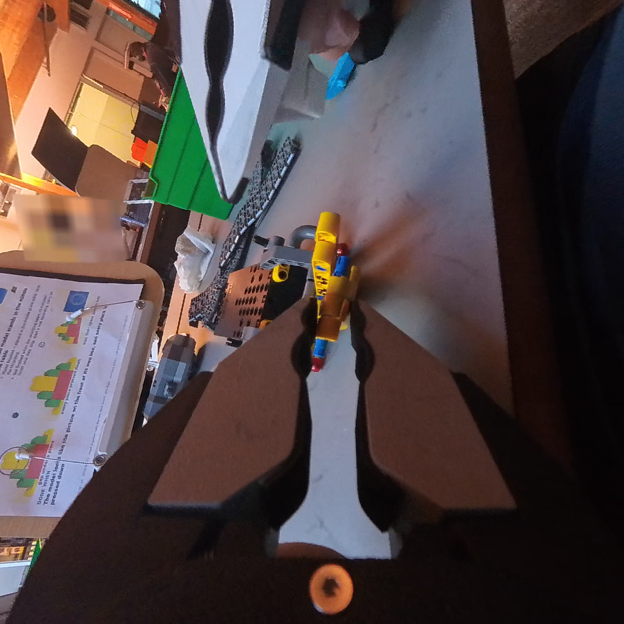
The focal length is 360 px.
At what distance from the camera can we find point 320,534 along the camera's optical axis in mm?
160

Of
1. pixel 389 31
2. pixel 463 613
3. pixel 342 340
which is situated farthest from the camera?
pixel 389 31

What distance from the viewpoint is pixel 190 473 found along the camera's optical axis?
69 millimetres

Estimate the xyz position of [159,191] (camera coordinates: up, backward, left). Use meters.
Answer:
(0.144, -0.469, 0.184)

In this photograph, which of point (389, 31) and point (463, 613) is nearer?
point (463, 613)

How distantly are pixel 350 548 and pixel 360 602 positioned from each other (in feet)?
0.37

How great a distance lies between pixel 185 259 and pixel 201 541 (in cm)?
52.5

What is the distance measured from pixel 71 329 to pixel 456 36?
0.51 metres

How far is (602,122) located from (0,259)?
25.55 inches

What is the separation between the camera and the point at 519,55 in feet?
3.37

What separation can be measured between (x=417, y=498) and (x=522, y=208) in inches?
4.52

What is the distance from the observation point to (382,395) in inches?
3.35

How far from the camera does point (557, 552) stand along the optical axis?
0.05 metres

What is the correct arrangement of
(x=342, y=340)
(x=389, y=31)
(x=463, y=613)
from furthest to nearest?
(x=389, y=31)
(x=342, y=340)
(x=463, y=613)

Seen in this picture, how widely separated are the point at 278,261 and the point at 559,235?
0.475 feet

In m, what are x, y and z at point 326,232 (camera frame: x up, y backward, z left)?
(0.029, -0.138, -0.006)

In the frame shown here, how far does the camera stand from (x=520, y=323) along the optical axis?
11.1 cm

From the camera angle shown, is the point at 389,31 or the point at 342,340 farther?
the point at 389,31

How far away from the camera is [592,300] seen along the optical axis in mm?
103

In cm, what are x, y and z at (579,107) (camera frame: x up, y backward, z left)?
(7.0, -12.4, -9.3)

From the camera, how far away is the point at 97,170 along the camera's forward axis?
200.6 centimetres

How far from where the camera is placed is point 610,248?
9.9cm
